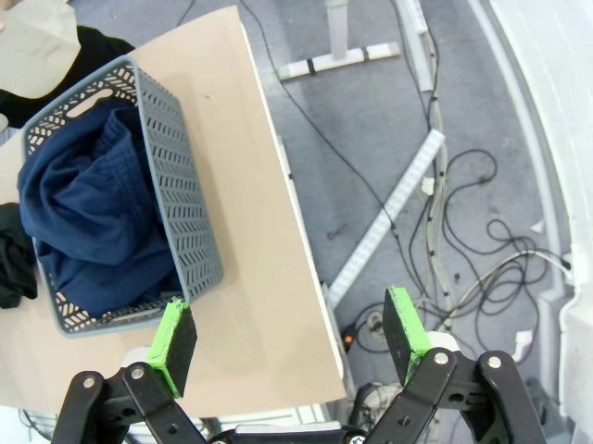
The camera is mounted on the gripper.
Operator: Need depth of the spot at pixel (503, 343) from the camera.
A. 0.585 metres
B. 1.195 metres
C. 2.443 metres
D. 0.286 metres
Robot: B. 1.195 metres
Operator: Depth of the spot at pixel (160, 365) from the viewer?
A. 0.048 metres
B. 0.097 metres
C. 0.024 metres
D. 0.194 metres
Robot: B. 0.097 metres
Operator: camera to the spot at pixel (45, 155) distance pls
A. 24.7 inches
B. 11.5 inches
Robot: B. 11.5 inches
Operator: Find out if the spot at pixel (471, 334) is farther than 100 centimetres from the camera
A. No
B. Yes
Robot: B. Yes
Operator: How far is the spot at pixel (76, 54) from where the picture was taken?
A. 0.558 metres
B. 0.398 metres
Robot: A. 0.558 metres
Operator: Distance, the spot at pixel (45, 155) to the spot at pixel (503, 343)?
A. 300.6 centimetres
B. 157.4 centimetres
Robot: B. 157.4 centimetres
